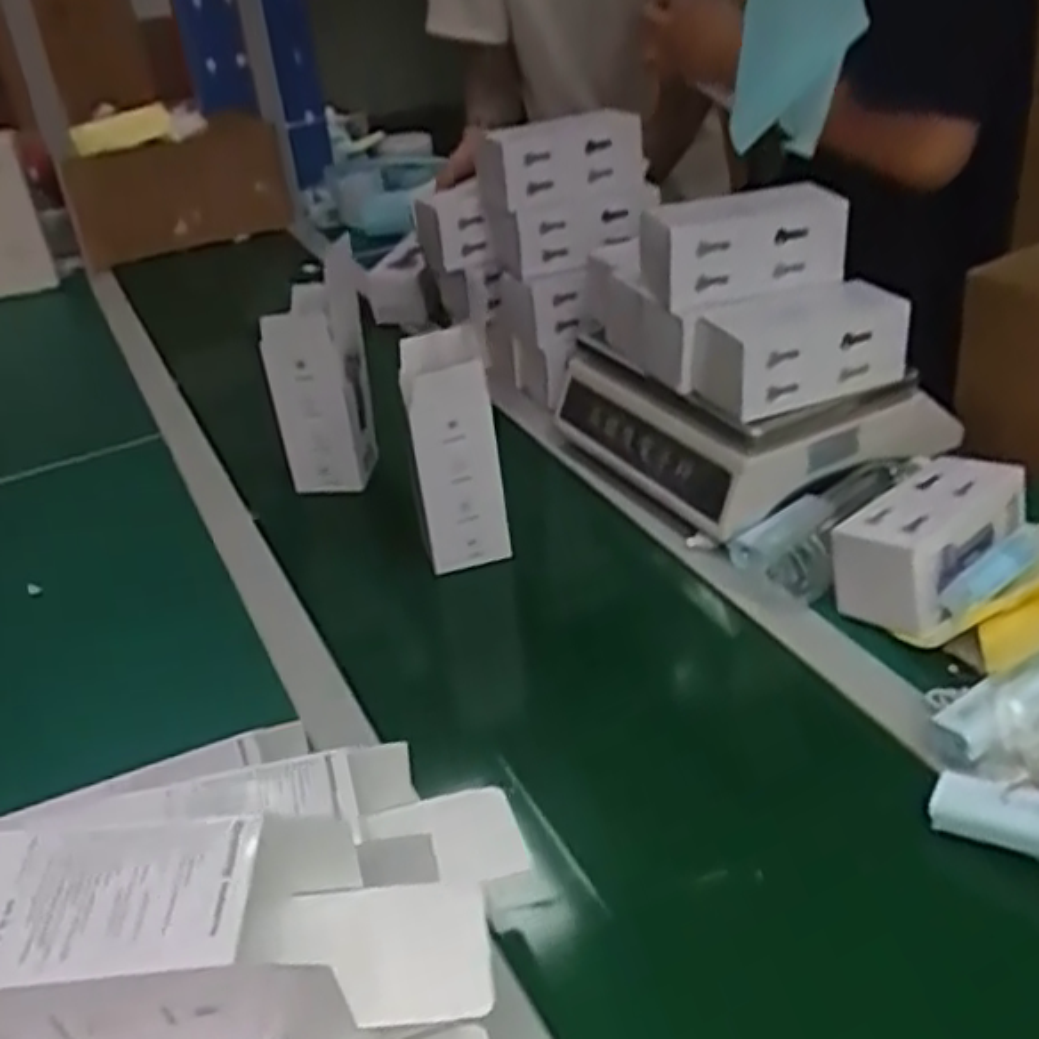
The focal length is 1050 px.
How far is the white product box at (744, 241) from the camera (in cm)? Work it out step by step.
Edges: (639, 264), (846, 229)
True span ≈ 18.7 cm
Apparent span = √((846 - 639)² + (264 - 229)²) = 210 px
Distance from the camera = focal length × true span / apparent span = 1050 × 18.7 / 210 = 93.5 cm
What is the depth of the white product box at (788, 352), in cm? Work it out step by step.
Edges: (691, 377), (909, 318)
True span ≈ 19.6 cm
Apparent span = √((909 - 691)² + (377 - 318)²) = 226 px
Distance from the camera = focal length × true span / apparent span = 1050 × 19.6 / 226 = 91.1 cm
